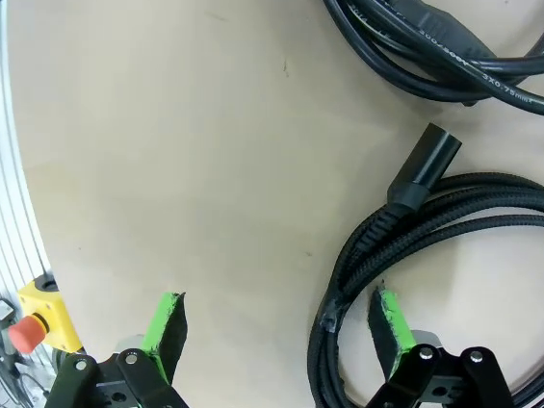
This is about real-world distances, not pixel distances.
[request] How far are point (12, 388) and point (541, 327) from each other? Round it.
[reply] 74 cm
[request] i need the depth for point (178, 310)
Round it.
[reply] 14 cm
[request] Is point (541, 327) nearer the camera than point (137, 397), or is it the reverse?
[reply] Point (137, 397)
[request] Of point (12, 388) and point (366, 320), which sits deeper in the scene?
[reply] Point (12, 388)
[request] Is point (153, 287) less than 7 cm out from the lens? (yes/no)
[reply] No
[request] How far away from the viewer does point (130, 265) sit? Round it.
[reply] 17 cm
